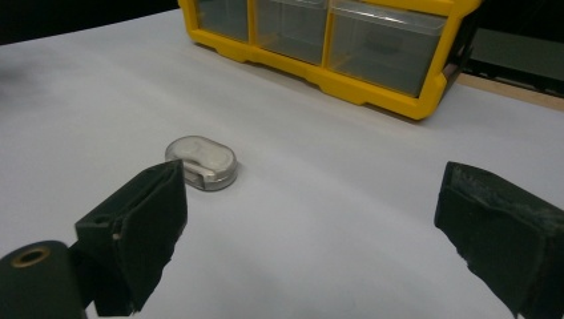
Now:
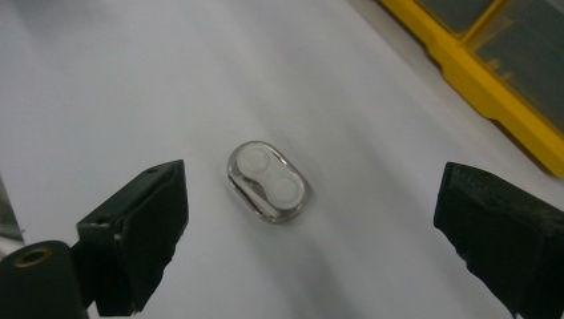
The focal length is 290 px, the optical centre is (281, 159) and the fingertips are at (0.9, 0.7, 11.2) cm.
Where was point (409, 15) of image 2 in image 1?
[284, 64]
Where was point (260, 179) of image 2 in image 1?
[195, 157]
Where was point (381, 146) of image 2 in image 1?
[291, 132]
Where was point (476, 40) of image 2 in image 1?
[331, 64]
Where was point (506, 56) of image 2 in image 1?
[354, 68]
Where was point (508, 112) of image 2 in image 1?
[374, 93]
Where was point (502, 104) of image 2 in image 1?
[367, 90]
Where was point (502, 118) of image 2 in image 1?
[371, 100]
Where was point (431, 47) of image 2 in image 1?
[307, 76]
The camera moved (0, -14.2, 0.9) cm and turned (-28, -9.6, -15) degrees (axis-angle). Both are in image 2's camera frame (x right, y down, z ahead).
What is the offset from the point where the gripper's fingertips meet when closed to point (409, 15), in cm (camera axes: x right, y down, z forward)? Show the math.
In image 1: (284, 64)
Lens distortion: small
Corrected for the turn = (284, 64) rotated by (28, 9.6, 15) degrees = (403, -133)
Shift in y = -133 - 15 = -148 px
Pixels from centre = -133 - 159 = -292 px
Depth = (focal length · move down - pixels from centre · move ahead) / shift = (290 · (-14.2) - (-292) · 0.9) / (-148) = (-4118 - (-262.8)) / (-148) = -3855.2 / (-148) = 26.0 cm
Right of the camera ≈ 11.6 cm
Down from the camera ≈ -13.0 cm
From the fingertips = (right, down, depth) - fingertips = (11.6, -13.0, 26.0) - (0.9, 0.7, 11.2) = (10.7, -13.7, 14.8) cm
Between the fingers? no
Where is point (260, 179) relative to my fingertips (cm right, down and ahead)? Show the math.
In image 1: (195, 157)
Lens distortion: small
Corrected for the turn = (195, 157) rotated by (28, 9.6, 15) degrees = (261, -13)
Shift in y = -13 - 179 = -192 px
Pixels from centre = -13 - 159 = -172 px
Depth = (focal length · move down - pixels from centre · move ahead) / shift = (290 · (-14.2) - (-172) · 0.9) / (-192) = (-4118 - (-154.8)) / (-192) = -3963.2 / (-192) = 20.6 cm
Right of the camera = (x - centre x) · depth / focal length = (260 - 281) · 20.6 / 290 = -1.5 cm
Down from the camera = (y - centre y) · depth / focal length = (179 - 159) · 20.6 / 290 = 1.4 cm
From the fingertips = (right, down, depth) - fingertips = (-1.5, 1.4, 20.6) - (0.9, 0.7, 11.2) = (-2.4, 0.7, 9.4) cm
Between the fingers? no
